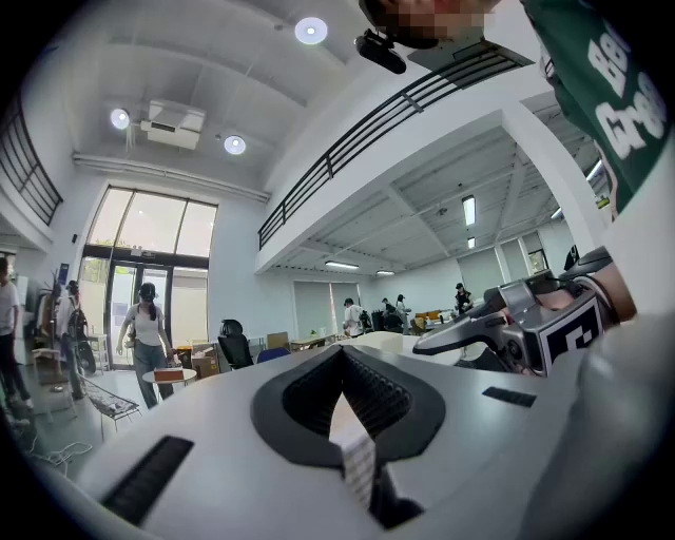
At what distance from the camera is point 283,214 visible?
3296 millimetres

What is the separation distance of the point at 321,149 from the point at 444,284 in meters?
5.722

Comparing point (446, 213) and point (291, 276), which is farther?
point (291, 276)

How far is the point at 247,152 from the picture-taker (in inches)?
136.45

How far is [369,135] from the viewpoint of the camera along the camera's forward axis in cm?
178.6

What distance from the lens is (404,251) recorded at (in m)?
4.742

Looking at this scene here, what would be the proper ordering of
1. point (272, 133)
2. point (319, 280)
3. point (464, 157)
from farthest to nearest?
point (319, 280) > point (272, 133) > point (464, 157)

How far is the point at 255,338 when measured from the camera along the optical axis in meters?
3.208

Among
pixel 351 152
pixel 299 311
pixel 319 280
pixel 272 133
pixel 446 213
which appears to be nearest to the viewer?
pixel 351 152

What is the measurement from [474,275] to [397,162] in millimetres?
5627

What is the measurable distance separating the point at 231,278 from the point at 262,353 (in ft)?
9.997

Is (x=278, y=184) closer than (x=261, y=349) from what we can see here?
No

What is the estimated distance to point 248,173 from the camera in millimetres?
4035

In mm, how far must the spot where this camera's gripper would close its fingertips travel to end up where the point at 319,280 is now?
5513

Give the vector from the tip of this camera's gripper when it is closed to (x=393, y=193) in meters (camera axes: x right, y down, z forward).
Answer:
(0.672, -1.006, 1.714)

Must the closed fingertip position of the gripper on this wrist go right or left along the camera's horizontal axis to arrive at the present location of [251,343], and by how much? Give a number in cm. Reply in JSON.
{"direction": "left", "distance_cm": 207.5}

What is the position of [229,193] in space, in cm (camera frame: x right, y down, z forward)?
(-320.1, -221.8, 384.0)

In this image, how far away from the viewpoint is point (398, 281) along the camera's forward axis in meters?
6.238

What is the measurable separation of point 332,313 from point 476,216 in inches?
204.52

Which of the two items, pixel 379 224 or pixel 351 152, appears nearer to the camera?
pixel 351 152

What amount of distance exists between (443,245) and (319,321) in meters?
4.659

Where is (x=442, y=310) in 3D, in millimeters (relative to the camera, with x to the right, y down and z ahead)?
(3785, 1513, 5173)

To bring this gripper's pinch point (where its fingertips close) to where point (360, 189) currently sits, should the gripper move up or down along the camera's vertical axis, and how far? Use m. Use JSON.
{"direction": "up", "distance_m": 0.957}

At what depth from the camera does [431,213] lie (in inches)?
107.72

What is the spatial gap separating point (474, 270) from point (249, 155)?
8.186 meters

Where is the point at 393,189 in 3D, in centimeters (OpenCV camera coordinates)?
(67.4, -99.6, 179.5)

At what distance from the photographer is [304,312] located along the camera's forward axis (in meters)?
4.838
